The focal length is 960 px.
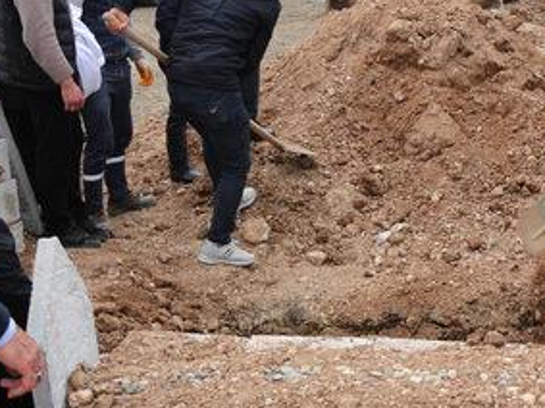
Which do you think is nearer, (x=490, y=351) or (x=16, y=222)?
(x=490, y=351)

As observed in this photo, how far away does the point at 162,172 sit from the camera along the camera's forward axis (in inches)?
259

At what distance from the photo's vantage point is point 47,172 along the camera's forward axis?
4.96 m

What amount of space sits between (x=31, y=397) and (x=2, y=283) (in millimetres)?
396

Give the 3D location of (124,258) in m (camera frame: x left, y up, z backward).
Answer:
(0.77, -0.28, -5.12)

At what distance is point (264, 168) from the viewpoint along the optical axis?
6272mm

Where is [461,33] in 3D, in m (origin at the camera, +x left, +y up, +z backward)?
(-1.47, 1.33, -7.28)

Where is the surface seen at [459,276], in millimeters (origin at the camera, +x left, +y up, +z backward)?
(-1008, -391, -5111)

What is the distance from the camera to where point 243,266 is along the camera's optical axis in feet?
17.6

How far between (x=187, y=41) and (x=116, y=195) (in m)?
1.26

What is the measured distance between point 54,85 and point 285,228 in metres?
1.71

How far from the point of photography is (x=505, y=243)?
18.1ft

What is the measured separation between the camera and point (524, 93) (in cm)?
684

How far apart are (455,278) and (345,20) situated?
3.46 metres

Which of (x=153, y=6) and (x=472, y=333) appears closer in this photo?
(x=472, y=333)

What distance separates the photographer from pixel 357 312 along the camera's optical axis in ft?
16.2

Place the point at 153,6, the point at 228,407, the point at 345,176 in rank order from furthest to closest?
the point at 153,6 > the point at 345,176 > the point at 228,407

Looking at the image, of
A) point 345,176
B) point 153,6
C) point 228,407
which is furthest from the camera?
point 153,6

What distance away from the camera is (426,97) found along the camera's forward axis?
672 cm

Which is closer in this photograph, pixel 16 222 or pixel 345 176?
pixel 16 222

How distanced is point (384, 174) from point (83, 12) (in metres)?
2.18

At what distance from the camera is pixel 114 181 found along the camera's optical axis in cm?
586

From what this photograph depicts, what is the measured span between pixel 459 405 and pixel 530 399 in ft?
0.76
